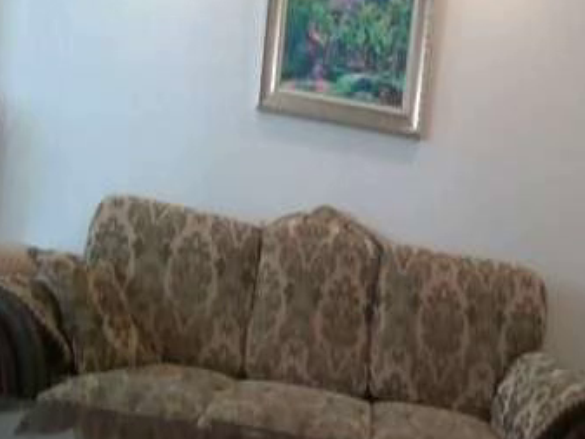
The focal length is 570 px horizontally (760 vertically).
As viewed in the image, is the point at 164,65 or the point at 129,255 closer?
the point at 129,255

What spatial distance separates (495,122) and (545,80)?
0.959ft

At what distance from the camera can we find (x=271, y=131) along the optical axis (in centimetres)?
287.6

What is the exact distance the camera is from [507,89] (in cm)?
271.2

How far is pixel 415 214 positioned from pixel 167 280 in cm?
117.5

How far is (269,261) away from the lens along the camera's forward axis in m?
2.554

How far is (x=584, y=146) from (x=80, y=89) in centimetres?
247.7

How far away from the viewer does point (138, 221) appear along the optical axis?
8.636 feet

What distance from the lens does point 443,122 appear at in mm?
2754

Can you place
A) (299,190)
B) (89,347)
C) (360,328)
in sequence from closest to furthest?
1. (89,347)
2. (360,328)
3. (299,190)

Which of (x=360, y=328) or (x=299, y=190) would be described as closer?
(x=360, y=328)

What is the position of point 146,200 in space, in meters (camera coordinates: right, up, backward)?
(-0.632, 0.056, -2.669)

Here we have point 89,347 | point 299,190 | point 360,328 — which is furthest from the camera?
point 299,190

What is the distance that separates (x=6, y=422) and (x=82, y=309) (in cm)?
75.2

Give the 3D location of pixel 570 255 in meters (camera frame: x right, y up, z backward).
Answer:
(1.366, -0.126, -2.618)

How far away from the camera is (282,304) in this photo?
8.175 ft

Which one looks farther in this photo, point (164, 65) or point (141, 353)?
point (164, 65)

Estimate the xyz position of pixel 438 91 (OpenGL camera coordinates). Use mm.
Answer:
(720, 474, -2765)

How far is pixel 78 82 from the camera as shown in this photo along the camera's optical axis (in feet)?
9.880

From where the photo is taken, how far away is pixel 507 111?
2.707 meters

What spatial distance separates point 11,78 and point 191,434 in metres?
2.108

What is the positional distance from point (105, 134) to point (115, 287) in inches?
32.01

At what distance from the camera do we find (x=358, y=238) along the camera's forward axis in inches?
100.11
